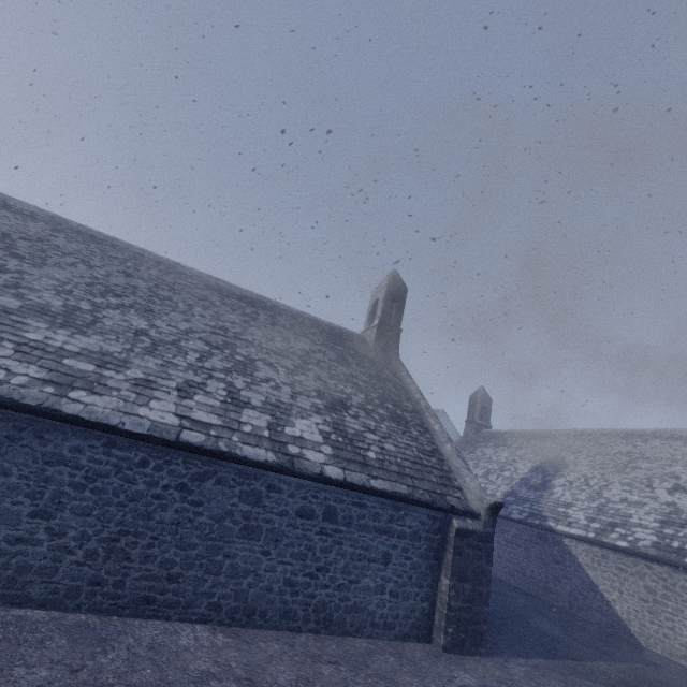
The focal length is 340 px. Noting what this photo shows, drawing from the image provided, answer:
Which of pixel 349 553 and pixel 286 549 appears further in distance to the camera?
pixel 349 553

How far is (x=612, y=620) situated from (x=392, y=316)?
14.3 meters

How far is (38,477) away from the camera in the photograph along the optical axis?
5.70m

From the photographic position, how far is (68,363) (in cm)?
684

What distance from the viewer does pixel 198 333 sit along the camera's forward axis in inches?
390

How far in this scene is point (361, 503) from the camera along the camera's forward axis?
306 inches

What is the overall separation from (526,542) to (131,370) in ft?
60.5

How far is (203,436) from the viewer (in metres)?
6.82

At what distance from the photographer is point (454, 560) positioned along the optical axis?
798 cm

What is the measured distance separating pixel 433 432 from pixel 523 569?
423 inches

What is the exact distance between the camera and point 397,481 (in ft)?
27.4

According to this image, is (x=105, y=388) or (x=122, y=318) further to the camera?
(x=122, y=318)

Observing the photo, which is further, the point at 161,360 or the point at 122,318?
the point at 122,318

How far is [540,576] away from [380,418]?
40.0 ft

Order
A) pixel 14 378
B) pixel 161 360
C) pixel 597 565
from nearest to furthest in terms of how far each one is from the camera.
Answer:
1. pixel 14 378
2. pixel 161 360
3. pixel 597 565

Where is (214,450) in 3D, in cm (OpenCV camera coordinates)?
(-251, 207, 666)

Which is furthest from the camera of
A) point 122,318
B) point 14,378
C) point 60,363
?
point 122,318

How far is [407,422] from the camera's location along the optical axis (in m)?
11.1

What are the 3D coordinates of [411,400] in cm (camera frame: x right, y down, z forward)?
(249, 210, 1256)

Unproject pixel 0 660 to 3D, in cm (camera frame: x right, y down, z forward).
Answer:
(-417, 386, 418)

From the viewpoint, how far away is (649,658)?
10508 mm

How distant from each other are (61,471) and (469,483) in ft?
29.8

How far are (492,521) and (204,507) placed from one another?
6826mm
